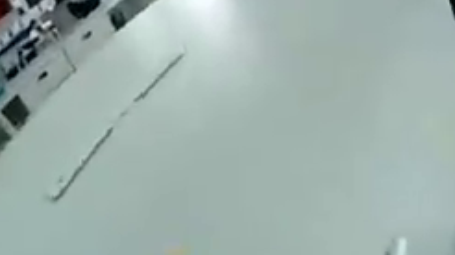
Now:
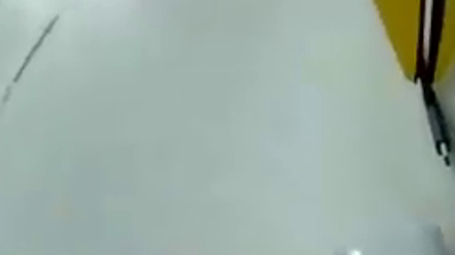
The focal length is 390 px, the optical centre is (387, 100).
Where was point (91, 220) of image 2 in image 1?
[192, 215]
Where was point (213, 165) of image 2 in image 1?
[309, 182]
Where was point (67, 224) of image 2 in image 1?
[168, 216]
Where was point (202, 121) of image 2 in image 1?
[305, 148]
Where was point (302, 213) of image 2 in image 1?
[376, 224]
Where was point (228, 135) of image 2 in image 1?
[326, 161]
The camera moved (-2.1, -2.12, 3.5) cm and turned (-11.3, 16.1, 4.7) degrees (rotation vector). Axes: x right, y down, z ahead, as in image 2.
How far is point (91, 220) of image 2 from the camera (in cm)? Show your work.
Match in image 1: (192, 215)
Lens distortion: too large to triangulate
Depth: about 17.4 cm
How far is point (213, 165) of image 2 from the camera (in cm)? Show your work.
Match in image 1: (309, 182)
Lens distortion: too large to triangulate
Depth: about 18.7 cm
